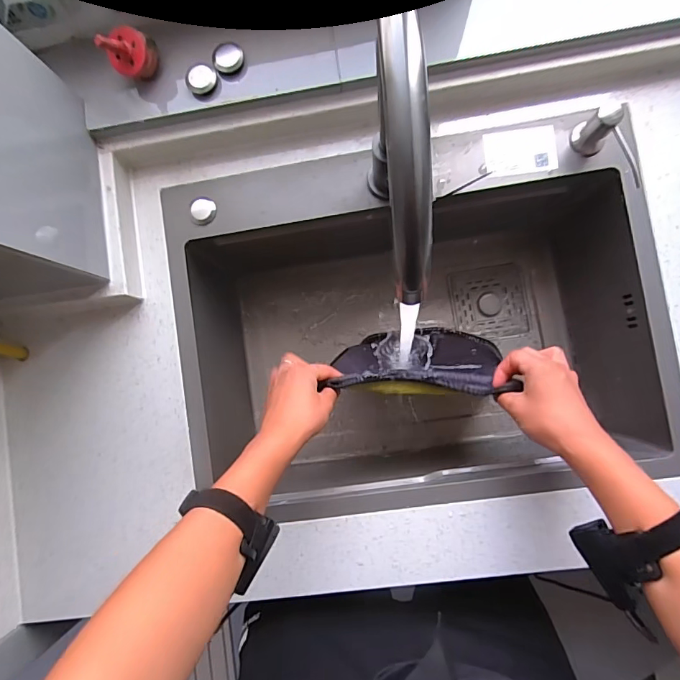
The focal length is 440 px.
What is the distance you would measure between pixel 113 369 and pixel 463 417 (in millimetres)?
527

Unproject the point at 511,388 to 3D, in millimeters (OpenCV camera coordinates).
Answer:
(198, 56, 505)

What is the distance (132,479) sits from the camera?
1.842ft

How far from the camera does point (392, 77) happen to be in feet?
0.721

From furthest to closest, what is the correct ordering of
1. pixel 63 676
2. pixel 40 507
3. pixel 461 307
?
pixel 461 307
pixel 40 507
pixel 63 676

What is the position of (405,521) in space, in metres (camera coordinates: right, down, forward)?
(0.079, 0.219, 0.530)

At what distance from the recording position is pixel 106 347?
22.66 inches

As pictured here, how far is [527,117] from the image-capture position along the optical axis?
1.791 ft

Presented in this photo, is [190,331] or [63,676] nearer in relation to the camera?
[63,676]

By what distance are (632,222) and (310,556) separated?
568 mm

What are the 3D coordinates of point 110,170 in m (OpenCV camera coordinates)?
(-0.287, -0.212, 0.546)

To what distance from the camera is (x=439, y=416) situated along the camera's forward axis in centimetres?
72.0

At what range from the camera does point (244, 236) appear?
58.7 cm

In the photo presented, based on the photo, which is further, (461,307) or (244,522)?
(461,307)

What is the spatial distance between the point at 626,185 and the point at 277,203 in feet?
1.417

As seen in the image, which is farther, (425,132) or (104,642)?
(104,642)

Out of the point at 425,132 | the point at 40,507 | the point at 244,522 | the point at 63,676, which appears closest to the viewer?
the point at 425,132

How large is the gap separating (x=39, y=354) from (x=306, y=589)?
469mm

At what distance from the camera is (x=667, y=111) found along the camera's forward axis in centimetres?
53.7

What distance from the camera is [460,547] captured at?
52.4 centimetres

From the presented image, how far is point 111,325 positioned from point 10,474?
237 millimetres

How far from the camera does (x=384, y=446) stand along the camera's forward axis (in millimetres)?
744

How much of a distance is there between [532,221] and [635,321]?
0.872 ft
